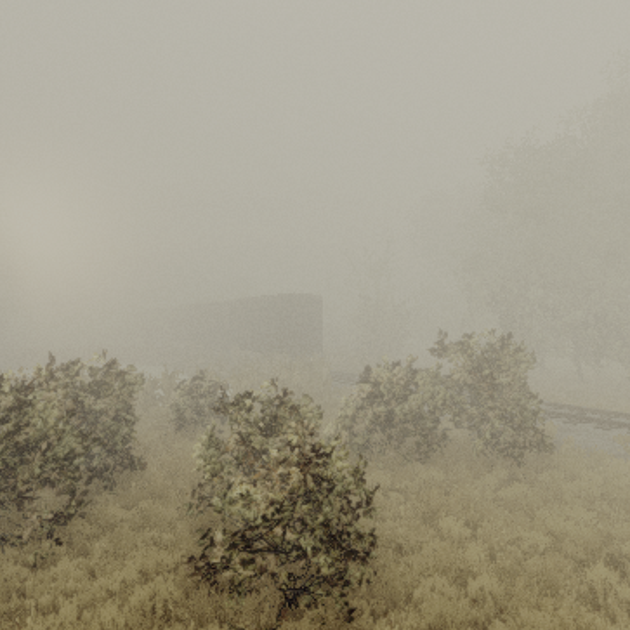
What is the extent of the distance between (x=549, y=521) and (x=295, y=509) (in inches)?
184

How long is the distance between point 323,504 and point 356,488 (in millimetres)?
679

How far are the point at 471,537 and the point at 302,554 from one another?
3.94 meters

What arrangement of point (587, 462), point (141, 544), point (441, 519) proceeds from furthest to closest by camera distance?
point (587, 462) → point (441, 519) → point (141, 544)

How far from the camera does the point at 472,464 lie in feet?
43.6

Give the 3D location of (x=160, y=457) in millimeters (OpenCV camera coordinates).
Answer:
(-4243, 3847, 15780)

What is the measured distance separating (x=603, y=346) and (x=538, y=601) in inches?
860

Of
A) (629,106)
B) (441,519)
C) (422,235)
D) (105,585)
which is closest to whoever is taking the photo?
(105,585)

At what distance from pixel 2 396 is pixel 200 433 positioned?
26.5 ft

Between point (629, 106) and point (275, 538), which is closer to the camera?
point (275, 538)

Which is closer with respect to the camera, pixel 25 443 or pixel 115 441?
pixel 25 443

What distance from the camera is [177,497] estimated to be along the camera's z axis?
1128cm

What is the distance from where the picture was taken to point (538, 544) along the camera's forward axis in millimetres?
8991

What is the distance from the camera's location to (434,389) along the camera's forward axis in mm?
15253

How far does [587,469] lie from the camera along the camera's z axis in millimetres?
13472

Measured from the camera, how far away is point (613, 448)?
1498 centimetres

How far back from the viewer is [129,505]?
37.1ft

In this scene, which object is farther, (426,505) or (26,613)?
(426,505)

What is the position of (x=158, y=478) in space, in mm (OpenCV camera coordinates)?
(-3352, 3452, 12368)
